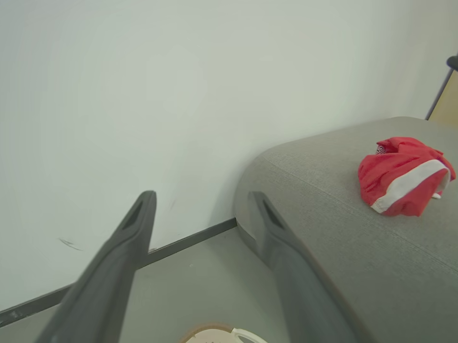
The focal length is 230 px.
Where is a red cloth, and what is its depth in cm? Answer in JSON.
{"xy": [408, 173], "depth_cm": 37.7}
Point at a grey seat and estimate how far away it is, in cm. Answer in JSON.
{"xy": [418, 269], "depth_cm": 35.2}
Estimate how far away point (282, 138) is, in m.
0.737
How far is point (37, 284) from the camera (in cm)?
49.8
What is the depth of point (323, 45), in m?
0.640
